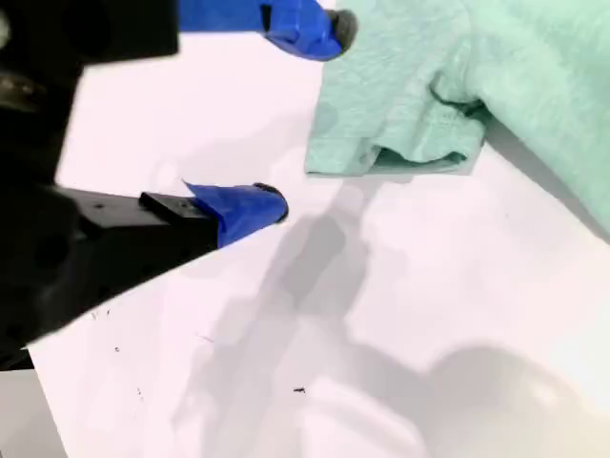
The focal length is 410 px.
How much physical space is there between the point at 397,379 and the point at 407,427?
1.5 cm

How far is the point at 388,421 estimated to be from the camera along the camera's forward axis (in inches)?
5.29

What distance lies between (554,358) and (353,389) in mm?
66

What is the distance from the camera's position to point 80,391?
10.19 inches

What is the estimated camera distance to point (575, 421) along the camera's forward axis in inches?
4.11

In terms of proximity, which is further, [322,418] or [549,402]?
[322,418]

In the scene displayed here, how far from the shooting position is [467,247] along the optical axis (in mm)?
130

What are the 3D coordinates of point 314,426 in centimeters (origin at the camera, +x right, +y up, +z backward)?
(-0.4, -8.3, -15.2)

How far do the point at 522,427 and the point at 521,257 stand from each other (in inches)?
1.94

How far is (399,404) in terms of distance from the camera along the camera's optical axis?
13.2cm

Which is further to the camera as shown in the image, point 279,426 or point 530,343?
point 279,426

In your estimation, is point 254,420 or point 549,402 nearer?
point 549,402

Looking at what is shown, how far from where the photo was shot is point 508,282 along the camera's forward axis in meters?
0.120

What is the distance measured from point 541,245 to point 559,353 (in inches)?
1.24

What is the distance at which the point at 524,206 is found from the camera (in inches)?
4.81

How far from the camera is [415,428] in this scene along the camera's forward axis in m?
0.128

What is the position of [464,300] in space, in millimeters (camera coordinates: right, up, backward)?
(42, -27, -126)

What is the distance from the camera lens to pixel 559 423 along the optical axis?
0.348 ft

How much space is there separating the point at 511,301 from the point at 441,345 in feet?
0.084

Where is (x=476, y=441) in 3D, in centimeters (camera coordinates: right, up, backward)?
(4.1, -6.7, -11.7)

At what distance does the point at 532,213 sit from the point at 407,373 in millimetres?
67
